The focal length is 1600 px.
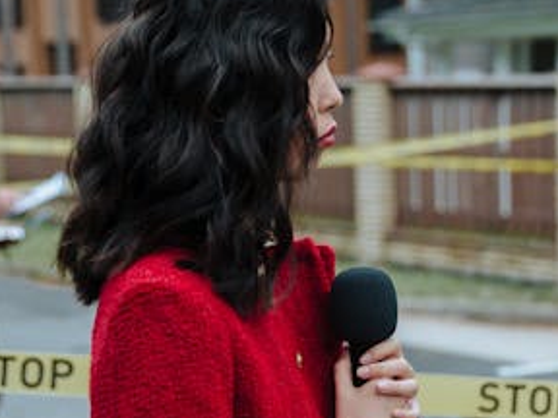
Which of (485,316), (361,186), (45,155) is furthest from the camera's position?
(45,155)

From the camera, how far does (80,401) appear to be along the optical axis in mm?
9783

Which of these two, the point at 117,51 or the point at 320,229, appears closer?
the point at 117,51

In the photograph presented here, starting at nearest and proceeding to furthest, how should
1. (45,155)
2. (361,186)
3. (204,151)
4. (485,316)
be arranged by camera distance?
(204,151), (485,316), (361,186), (45,155)

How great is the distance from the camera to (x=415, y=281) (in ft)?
48.6

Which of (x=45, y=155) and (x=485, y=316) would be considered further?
(x=45, y=155)

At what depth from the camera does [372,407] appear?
1.93 metres

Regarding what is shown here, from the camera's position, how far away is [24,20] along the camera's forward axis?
36814 mm

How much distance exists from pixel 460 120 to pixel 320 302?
13.4 m

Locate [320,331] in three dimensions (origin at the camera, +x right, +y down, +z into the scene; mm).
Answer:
(52, 155, 2007)

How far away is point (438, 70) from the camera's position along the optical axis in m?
25.3

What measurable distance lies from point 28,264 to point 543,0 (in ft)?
25.9

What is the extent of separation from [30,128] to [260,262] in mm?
20103

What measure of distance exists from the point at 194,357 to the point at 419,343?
33.2 feet

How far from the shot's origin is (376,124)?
1620 centimetres

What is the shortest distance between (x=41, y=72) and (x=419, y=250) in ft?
73.0

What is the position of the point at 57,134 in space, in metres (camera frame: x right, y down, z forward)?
(-2.91, -0.97, 21.36)

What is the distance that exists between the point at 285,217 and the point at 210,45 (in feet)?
0.73

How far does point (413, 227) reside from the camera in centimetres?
1603

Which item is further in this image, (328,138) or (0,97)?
(0,97)

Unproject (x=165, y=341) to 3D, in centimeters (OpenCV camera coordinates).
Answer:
(-12, 14, 175)

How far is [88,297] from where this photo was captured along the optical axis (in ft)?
6.47

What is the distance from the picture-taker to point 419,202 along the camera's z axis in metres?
15.9
